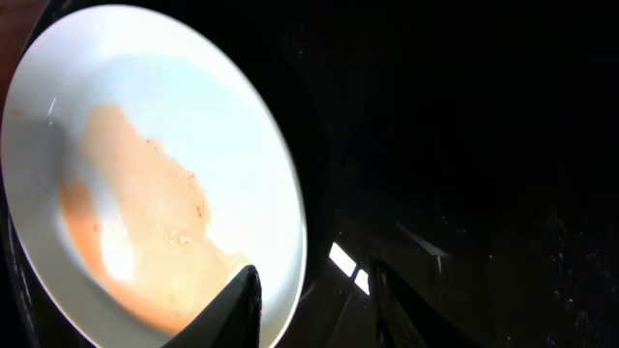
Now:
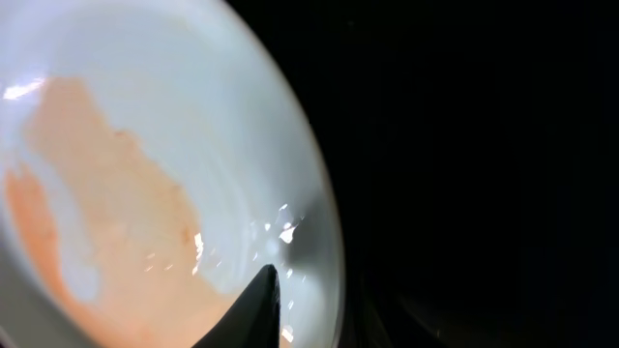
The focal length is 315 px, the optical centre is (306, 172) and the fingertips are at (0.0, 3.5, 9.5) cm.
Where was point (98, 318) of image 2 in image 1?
[133, 290]
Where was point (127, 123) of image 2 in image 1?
[153, 132]
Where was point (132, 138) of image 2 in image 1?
[157, 143]
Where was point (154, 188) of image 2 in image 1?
[173, 181]
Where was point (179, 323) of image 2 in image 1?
[196, 285]
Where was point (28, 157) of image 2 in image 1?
[77, 167]
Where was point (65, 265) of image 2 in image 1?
[107, 251]
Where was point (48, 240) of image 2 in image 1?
[93, 232]
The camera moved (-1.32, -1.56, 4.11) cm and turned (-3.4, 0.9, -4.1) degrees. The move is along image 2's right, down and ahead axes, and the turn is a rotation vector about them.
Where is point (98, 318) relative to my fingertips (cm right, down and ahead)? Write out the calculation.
Same point in image 1: (133, 290)
Lens distortion: small
With the camera's turn undone = (133, 290) rotated by (3.4, -0.9, 4.1) degrees = (123, 257)
Disparity in y = 257 − 318 = -61 px
Pixels from centre = 257 − 172 = 85 px
Depth = (focal length × move down − pixels from centre × move ahead) ÷ disparity = (315 × (-1.56) − 85 × 4.11) ÷ (-61) = (-491.4 − 349.35) ÷ (-61) = -840.75 ÷ (-61) = 13.8 cm
Right of the camera ≈ -9.3 cm
Down from the camera ≈ 6.5 cm
Offset = (right, down, depth) − fingertips = (-9.3, 6.5, 13.8) − (0.0, 3.5, 9.5) = (-9.3, 3.0, 4.3) cm
Between the fingers? no
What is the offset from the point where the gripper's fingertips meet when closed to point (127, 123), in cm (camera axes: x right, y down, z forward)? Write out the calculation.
Same point in image 1: (153, 132)
Lens distortion: small
With the camera's turn undone = (153, 132) rotated by (3.4, -0.9, 4.1) degrees = (149, 101)
Disparity in x = 149 − 127 = 22 px
Pixels from centre = 149 − 306 = -157 px
Depth = (focal length × move right − pixels from centre × move ahead) ÷ disparity = (315 × (-1.32) − (-157) × 4.11) ÷ 22 = (-415.8 − (-645.27)) ÷ 22 = 229.47 ÷ 22 = 10.4 cm
Right of the camera = (x − centre x) × depth ÷ focal length = (127 − 306) × 10.4 ÷ 315 = -5.9 cm
Down from the camera = (y − centre y) × depth ÷ focal length = (123 − 172) × 10.4 ÷ 315 = -1.6 cm
Offset = (right, down, depth) − fingertips = (-5.9, -1.6, 10.4) − (0.0, 3.5, 9.5) = (-5.9, -5.1, 0.9) cm
Between the fingers? no
